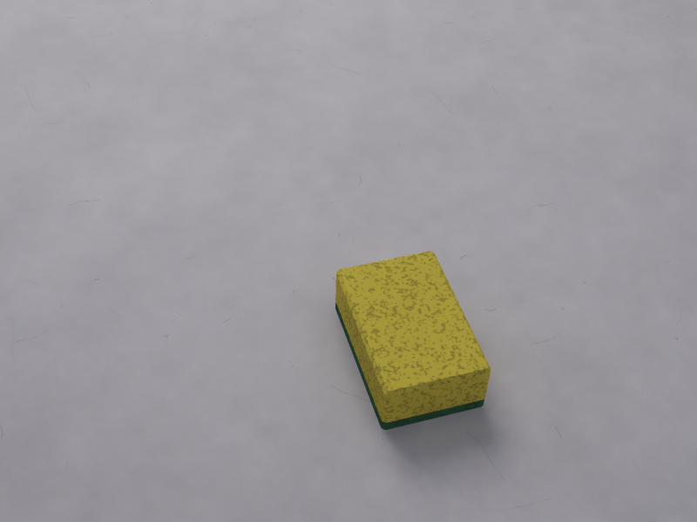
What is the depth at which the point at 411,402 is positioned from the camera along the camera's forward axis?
1.796ft

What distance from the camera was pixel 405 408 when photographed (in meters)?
0.550

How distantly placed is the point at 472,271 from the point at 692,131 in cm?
22.3

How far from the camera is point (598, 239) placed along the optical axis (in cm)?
66.6

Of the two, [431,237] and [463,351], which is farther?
[431,237]

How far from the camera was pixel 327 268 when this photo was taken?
2.105ft

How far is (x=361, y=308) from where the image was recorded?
0.575 metres

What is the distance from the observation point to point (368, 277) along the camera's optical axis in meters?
0.591

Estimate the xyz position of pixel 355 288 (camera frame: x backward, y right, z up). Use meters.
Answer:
(-0.585, 0.004, -0.016)

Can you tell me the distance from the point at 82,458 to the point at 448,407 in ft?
0.651

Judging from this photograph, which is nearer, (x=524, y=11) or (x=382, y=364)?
(x=382, y=364)

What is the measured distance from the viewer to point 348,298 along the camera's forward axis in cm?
58.1

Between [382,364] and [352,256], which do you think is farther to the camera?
[352,256]

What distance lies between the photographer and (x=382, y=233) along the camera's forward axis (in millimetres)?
664

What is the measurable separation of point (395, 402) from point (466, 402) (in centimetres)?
4.5

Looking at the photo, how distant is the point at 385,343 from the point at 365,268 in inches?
2.21

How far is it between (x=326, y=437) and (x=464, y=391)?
7.9 centimetres

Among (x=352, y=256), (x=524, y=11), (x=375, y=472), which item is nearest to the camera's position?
(x=375, y=472)

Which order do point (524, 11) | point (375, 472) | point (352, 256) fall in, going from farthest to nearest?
point (524, 11), point (352, 256), point (375, 472)

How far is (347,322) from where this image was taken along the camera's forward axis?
1.944ft

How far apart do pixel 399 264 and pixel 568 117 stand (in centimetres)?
22.7

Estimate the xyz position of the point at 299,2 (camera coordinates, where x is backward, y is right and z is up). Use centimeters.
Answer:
(-84.2, -4.1, 21.3)

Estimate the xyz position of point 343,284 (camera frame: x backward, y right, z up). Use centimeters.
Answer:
(-58.8, -0.3, -1.4)
